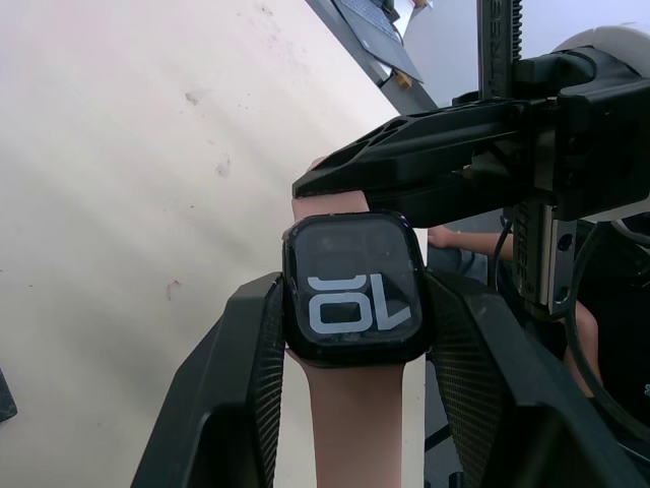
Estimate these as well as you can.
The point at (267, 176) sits 27.2 centimetres from the camera.
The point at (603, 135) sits 10.0 centimetres from the camera.
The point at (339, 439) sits 9.1 centimetres from the camera.
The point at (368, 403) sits 8.9 centimetres from the camera.
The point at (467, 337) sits 6.9 centimetres from the camera.
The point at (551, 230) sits 12.6 centimetres from the camera.
